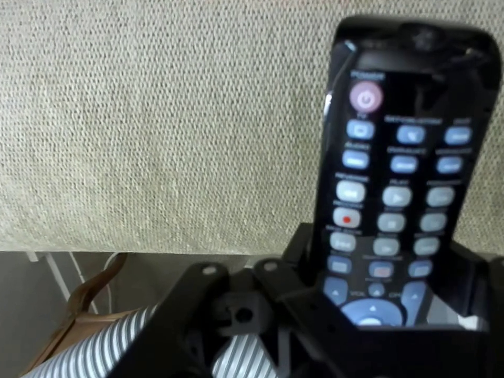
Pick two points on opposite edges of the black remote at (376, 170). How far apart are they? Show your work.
True span: about 4.6 cm
Edge pixels: (320, 163), (468, 182)
Span in the image = sqrt((468 - 320)^2 + (182 - 163)^2) = 149 px
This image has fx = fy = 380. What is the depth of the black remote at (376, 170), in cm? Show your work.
Distance from the camera = focal length * true span / span in the image = 380 * 4.6 / 149 = 11.7 cm
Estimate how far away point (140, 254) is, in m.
1.274
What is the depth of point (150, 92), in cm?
23.6
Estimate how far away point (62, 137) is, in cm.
25.3
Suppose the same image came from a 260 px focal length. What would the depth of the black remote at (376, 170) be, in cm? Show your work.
Distance from the camera = focal length * true span / span in the image = 260 * 4.6 / 149 = 8.0 cm
